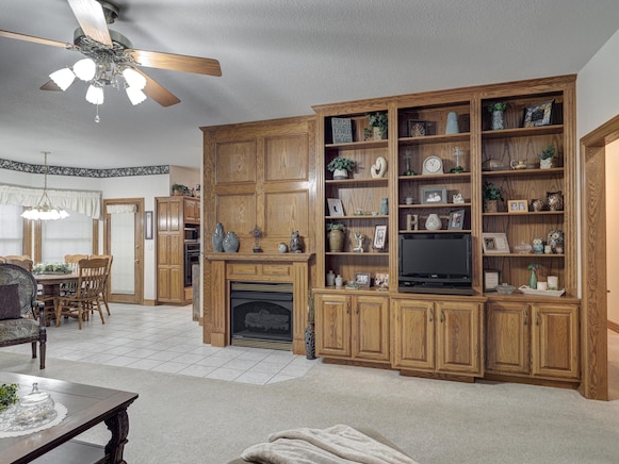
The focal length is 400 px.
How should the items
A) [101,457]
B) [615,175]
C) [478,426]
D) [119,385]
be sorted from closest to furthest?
[101,457]
[478,426]
[119,385]
[615,175]

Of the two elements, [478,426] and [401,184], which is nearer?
[478,426]

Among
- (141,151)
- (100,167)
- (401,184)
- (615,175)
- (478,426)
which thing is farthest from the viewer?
(100,167)

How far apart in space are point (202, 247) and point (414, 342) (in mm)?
2902

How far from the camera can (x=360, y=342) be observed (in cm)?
403

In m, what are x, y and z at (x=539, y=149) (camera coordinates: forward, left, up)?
(3.85, -2.23, 0.80)

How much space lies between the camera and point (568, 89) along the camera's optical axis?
3.56m

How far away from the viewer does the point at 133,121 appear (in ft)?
15.6

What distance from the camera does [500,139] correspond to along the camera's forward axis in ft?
13.0

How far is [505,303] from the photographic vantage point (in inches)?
141

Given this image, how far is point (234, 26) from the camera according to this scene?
256cm

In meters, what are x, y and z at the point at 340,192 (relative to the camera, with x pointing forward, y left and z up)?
(4.54, -0.35, 0.46)

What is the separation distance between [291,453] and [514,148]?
3.76 meters

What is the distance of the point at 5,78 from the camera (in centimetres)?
339

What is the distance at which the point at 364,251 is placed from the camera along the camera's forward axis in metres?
4.40

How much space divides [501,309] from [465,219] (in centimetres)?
92

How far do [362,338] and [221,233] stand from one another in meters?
2.15

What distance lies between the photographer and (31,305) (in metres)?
4.42

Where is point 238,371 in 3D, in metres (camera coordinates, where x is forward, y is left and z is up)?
(3.93, 0.71, -1.38)

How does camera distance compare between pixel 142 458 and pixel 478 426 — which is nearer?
pixel 142 458

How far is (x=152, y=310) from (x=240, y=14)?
20.5 feet

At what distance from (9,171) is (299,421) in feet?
24.3

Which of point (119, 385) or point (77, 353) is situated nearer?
point (119, 385)
